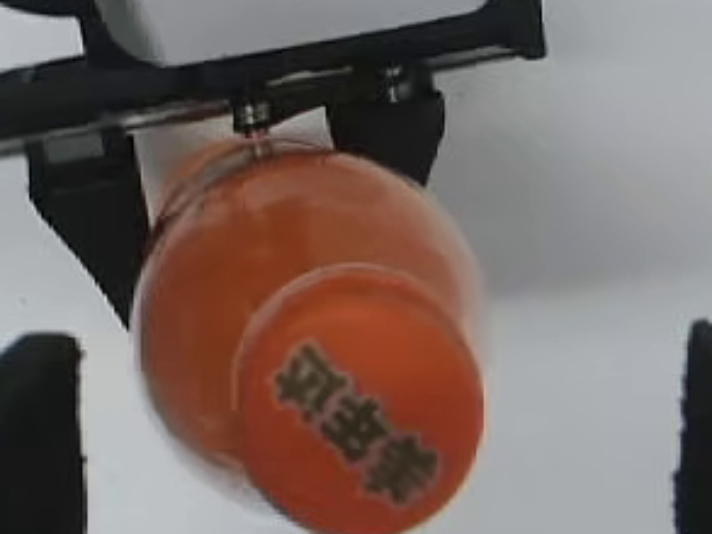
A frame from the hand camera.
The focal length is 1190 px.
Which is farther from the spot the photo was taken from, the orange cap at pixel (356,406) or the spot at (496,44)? the spot at (496,44)
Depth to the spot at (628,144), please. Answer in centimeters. 39.5 centimeters
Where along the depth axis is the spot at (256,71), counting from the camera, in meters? 0.267 meters
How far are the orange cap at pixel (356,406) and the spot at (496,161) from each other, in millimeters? 252 millimeters
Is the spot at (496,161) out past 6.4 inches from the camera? yes
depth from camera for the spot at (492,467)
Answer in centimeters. 40.2 centimeters
